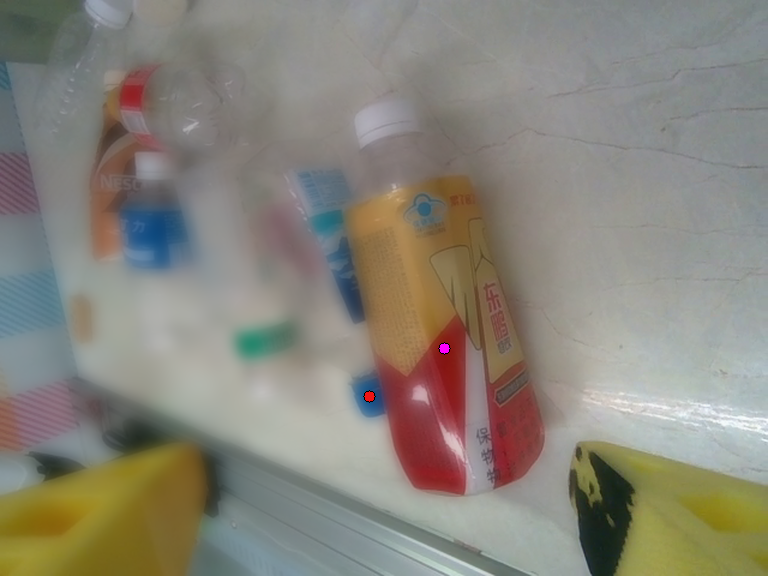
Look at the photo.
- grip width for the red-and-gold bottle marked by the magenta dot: 2.5 inches
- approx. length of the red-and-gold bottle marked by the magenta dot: 7.1 inches
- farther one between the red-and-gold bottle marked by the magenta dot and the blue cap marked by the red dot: The blue cap
